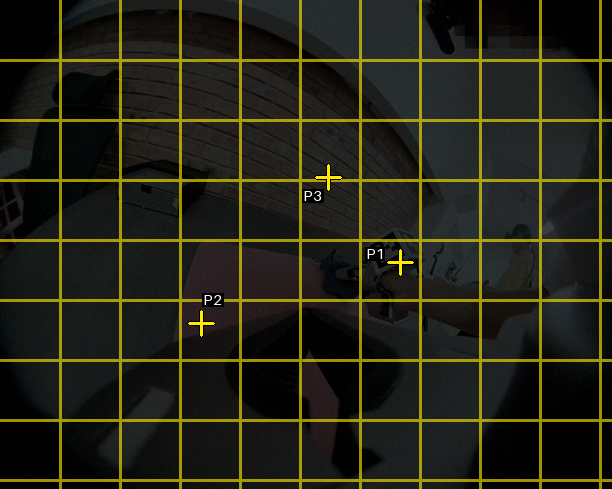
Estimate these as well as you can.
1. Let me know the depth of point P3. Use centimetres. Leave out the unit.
65.4
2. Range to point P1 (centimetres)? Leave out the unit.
20.6
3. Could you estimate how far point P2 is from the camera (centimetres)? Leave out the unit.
15.0
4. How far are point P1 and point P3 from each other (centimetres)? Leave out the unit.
56.7
